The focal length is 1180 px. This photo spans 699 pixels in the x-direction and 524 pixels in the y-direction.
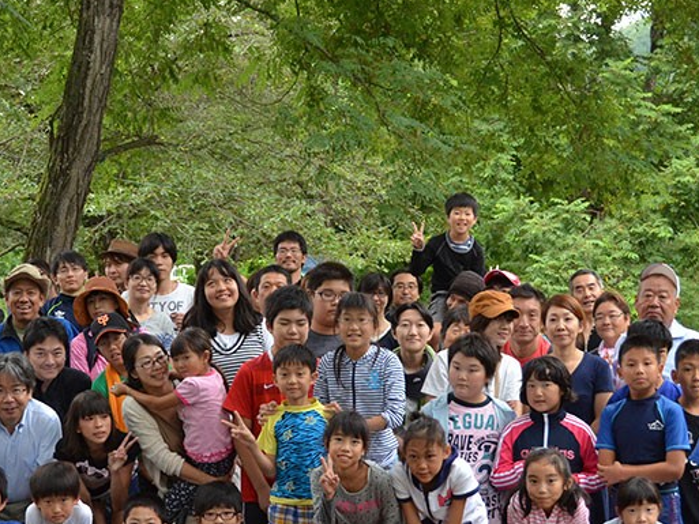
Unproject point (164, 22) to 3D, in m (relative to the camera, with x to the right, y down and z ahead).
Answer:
(-1.58, -2.04, 10.11)

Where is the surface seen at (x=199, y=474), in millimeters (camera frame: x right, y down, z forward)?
(-717, 1017, 5559)

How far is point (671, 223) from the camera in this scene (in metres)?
14.6

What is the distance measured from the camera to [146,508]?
5.12m

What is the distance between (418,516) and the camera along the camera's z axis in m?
5.20

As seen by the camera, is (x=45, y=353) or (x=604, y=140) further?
(x=604, y=140)

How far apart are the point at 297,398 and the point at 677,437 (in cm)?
174

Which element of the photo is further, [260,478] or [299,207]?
[299,207]

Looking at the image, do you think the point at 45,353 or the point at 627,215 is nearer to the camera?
the point at 45,353

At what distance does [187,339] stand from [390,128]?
10.8 ft

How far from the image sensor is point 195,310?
6.20m

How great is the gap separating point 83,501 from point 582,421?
2.43 m

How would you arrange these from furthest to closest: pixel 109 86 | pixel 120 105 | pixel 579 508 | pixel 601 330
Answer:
1. pixel 120 105
2. pixel 109 86
3. pixel 601 330
4. pixel 579 508

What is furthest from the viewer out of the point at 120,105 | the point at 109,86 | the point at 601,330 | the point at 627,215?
the point at 627,215

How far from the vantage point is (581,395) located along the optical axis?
5.92 meters

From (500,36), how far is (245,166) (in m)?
6.18

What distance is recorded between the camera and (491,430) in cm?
552

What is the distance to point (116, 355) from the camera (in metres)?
5.98

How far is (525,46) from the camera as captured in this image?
9878 millimetres

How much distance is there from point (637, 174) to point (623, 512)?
5116mm

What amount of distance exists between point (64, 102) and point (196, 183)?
6319 mm

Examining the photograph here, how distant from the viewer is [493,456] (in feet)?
18.1

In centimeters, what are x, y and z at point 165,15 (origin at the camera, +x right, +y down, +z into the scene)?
(-156, -208, 1003)
